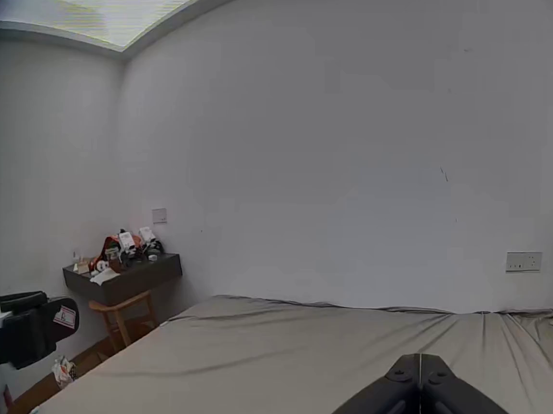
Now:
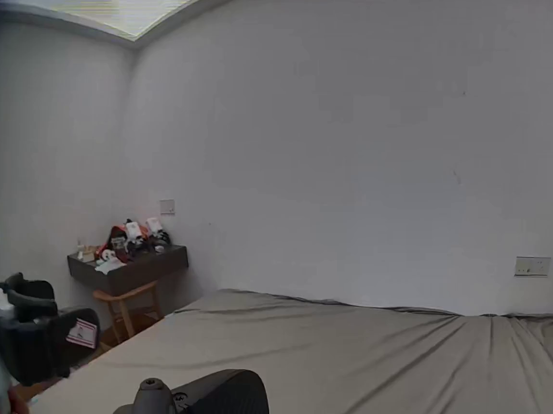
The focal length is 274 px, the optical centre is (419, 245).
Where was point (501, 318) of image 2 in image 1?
[494, 315]
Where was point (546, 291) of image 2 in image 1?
[538, 286]
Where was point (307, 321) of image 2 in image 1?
[299, 325]
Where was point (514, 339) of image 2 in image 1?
[506, 336]
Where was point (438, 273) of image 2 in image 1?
[428, 272]
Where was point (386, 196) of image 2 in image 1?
[374, 196]
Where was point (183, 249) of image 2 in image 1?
[176, 257]
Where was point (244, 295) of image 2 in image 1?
[238, 300]
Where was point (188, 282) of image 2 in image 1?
[182, 290]
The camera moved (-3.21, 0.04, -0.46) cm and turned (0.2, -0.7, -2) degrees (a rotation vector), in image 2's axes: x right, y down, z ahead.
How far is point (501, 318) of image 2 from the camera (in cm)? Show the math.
Same point in image 1: (494, 315)
Lens distortion: small
Without the rotation = (494, 315) rotated by (-0.2, 0.7, 2) degrees = (495, 319)
Disparity in x = 495 − 501 = -6 px, too small to triangulate
Estimated depth ≈ 126.0 cm
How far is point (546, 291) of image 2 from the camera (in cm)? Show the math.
Same point in image 1: (538, 286)
Lens distortion: too large to triangulate
Estimated depth ≈ 127.1 cm
